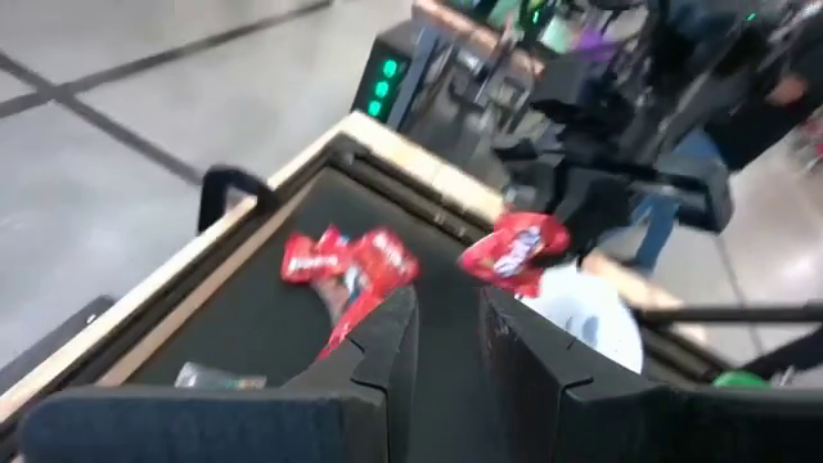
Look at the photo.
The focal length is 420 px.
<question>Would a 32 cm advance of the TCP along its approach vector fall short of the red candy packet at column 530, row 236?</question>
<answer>No</answer>
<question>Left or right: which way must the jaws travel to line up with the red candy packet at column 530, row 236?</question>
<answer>Right</answer>
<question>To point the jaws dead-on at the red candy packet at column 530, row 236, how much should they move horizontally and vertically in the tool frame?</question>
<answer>6.8 cm to the right and 4.1 cm down</answer>
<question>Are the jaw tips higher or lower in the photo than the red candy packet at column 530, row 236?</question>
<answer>Lower</answer>
